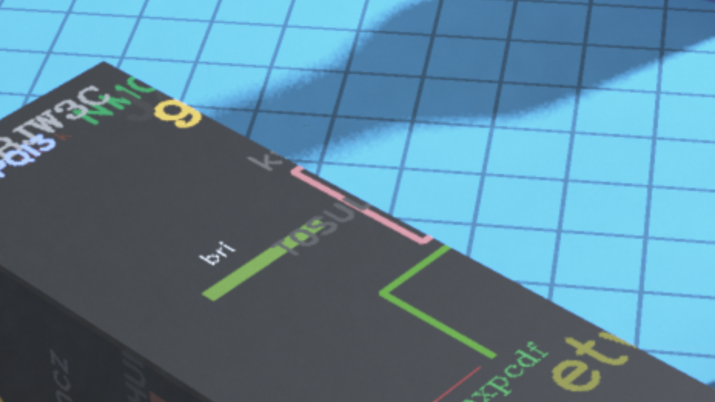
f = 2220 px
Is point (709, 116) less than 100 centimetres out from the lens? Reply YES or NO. YES
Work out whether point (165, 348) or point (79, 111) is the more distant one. point (79, 111)
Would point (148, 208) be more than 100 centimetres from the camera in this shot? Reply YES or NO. NO
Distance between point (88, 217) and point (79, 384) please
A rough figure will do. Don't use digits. four centimetres
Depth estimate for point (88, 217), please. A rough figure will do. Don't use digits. forty-seven centimetres
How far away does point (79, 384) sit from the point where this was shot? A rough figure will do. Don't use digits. forty-five centimetres
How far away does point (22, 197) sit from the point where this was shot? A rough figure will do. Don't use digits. forty-seven centimetres
